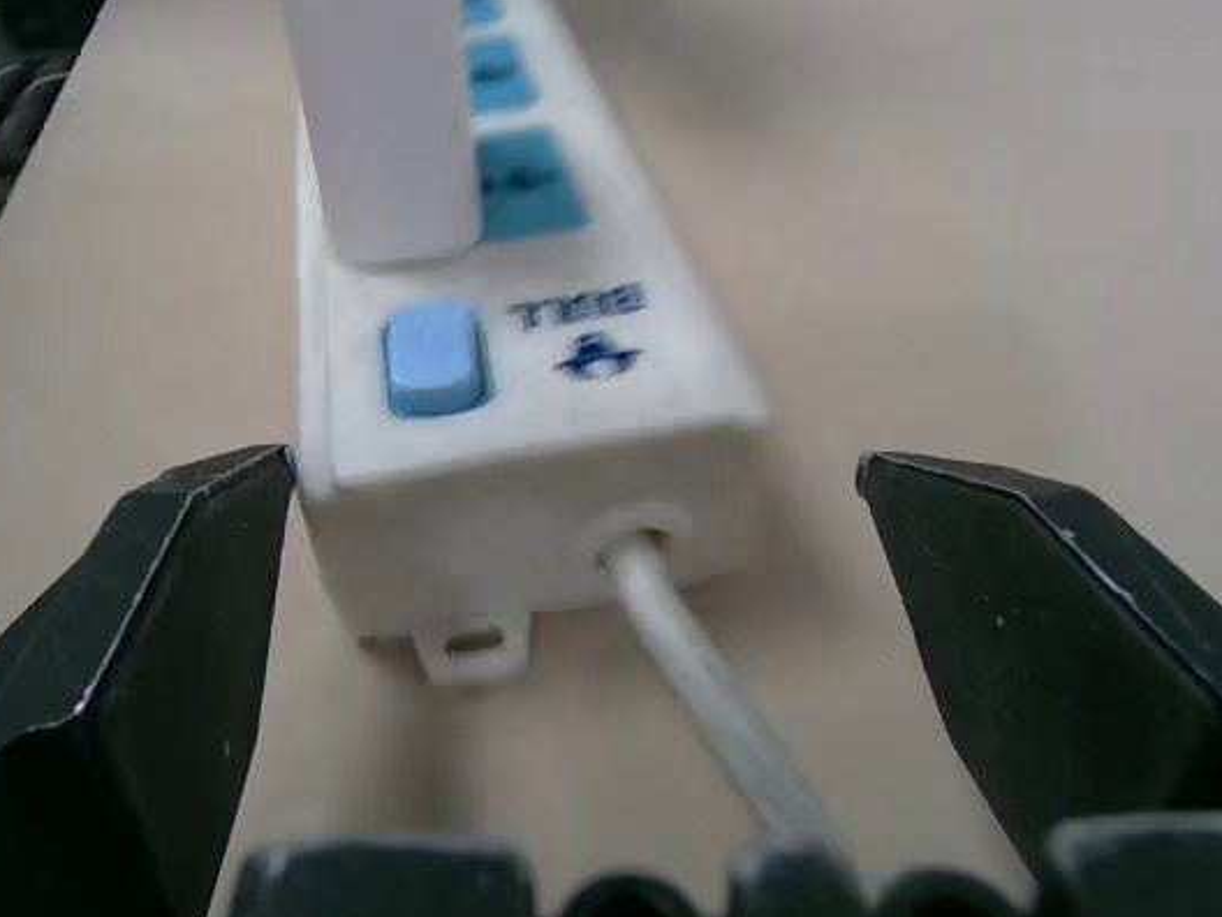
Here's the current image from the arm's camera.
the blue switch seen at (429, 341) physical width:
1 cm
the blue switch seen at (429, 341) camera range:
11 cm
